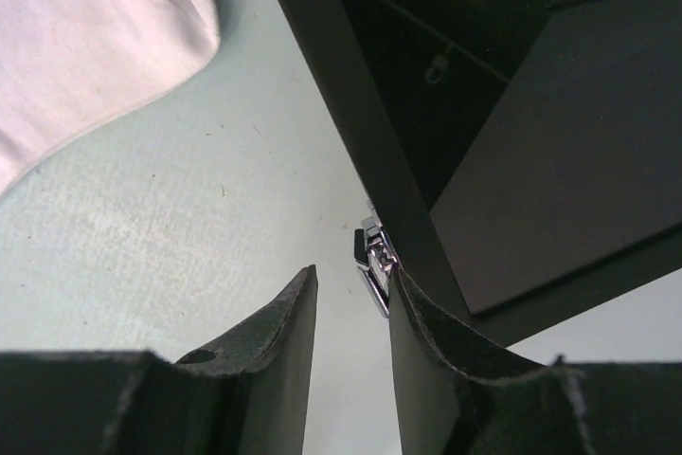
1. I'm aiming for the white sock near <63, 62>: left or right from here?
left
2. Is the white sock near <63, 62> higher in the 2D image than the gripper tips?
yes
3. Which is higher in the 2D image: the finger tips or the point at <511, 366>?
the finger tips
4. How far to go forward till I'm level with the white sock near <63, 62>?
0.109 metres
